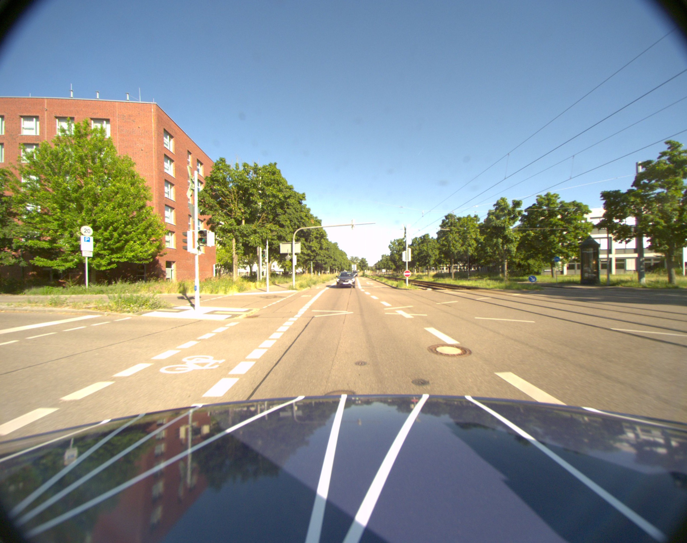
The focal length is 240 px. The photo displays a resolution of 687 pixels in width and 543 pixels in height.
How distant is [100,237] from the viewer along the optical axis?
58.4ft

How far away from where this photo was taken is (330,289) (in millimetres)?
23023

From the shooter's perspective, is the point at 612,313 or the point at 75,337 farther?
the point at 612,313

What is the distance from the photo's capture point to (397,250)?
227ft

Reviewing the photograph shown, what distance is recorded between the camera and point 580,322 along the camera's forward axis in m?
7.45

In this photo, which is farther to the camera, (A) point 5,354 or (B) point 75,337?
(B) point 75,337

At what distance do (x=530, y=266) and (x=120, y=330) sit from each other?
2333 inches

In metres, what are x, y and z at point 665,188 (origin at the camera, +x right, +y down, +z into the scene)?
(25.62, -6.80, 19.27)

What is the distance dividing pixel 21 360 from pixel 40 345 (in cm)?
115

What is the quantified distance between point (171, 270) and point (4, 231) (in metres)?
14.5

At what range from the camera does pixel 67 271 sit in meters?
21.9

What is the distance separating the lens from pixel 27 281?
69.1 ft

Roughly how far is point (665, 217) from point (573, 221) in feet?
33.6

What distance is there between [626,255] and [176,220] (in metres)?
75.9

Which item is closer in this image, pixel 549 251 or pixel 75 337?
pixel 75 337

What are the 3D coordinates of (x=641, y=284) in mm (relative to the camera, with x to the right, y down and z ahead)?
(26821, 917, 21802)

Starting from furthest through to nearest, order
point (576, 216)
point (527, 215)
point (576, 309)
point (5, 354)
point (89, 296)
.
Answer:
1. point (527, 215)
2. point (576, 216)
3. point (89, 296)
4. point (576, 309)
5. point (5, 354)

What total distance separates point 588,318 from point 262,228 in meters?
20.9

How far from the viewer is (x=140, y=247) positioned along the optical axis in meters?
19.5

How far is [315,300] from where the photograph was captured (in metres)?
14.2

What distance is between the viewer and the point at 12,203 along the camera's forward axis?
16.4 metres

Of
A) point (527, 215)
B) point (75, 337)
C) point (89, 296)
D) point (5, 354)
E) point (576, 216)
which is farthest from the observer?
point (527, 215)

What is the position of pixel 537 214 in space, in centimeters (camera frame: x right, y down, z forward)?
(2661, -831, 3339)
